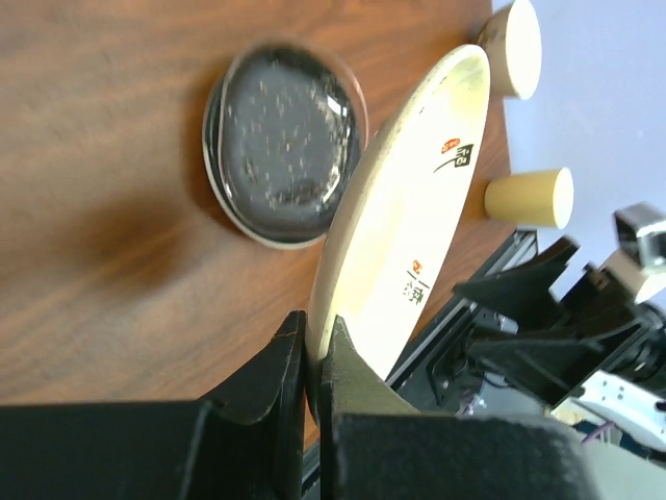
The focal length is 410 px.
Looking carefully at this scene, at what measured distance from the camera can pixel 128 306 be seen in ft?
0.848

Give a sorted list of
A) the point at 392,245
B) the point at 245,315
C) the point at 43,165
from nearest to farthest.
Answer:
1. the point at 392,245
2. the point at 43,165
3. the point at 245,315

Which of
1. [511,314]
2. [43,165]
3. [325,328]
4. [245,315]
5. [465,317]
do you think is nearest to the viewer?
[325,328]

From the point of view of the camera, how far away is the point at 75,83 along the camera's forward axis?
22.9 centimetres

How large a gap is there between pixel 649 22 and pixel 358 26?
0.411m

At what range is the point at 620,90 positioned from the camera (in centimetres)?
56.6

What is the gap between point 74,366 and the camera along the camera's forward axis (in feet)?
0.784

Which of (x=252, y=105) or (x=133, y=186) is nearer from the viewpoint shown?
(x=133, y=186)

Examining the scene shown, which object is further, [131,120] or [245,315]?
[245,315]

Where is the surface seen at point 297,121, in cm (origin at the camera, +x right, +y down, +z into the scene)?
(-3.4, -10.4, 32.0)

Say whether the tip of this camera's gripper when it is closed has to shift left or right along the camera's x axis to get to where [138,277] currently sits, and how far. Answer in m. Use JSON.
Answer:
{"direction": "left", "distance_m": 0.122}

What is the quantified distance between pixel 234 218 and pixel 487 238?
1.492ft

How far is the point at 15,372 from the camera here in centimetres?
21.9

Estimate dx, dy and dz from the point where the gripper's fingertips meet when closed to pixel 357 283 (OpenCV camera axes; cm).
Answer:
(1.6, -1.1, 2.5)

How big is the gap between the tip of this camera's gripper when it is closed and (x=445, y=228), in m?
0.105

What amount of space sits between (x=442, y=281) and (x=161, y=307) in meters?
0.368

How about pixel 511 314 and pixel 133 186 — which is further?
pixel 511 314

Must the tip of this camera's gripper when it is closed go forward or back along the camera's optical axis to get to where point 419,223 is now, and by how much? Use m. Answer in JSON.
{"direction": "forward", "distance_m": 0.063}

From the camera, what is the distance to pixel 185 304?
286mm

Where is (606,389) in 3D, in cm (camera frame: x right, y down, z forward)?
(32.6, 16.6, 49.1)

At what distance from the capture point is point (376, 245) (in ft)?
0.607

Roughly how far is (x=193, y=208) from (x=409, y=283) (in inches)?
6.41

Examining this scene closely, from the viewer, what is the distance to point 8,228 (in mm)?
212

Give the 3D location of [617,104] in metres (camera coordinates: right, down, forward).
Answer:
(0.398, -0.213, 0.575)

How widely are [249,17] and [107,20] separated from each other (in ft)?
0.341

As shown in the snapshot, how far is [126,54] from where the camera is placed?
0.809 ft

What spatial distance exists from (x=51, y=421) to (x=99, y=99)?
0.851 ft
